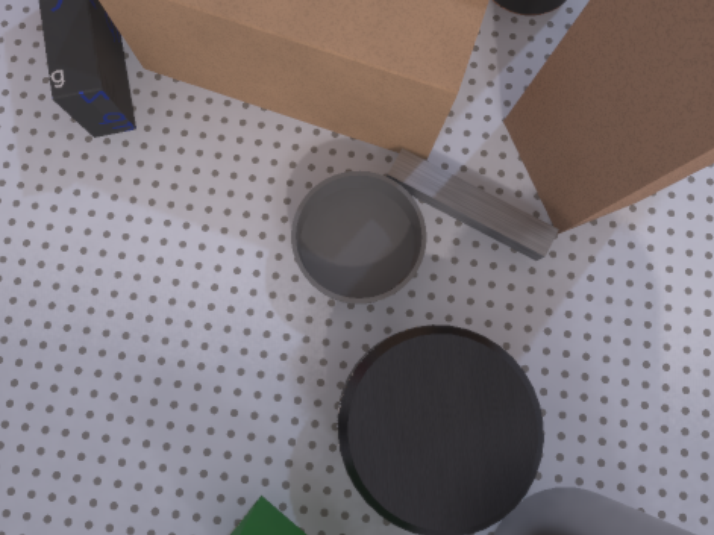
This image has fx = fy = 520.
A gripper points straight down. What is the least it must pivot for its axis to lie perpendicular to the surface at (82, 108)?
90 deg.

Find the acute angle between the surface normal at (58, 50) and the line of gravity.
0 deg.

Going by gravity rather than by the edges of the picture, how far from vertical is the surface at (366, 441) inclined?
90 deg.

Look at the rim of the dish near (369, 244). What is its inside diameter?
6 cm.

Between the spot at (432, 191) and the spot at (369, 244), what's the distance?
4 cm.

